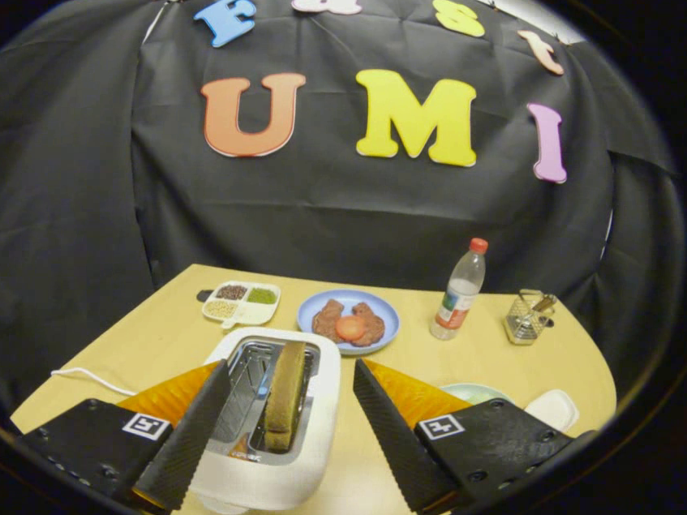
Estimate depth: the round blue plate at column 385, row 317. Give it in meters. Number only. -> 0.532
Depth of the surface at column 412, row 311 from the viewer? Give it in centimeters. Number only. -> 59.1
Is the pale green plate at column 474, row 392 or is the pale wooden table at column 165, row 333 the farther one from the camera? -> pale wooden table
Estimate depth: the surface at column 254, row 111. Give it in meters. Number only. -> 0.595
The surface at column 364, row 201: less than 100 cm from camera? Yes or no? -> yes
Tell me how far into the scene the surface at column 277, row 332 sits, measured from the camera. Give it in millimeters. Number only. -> 251
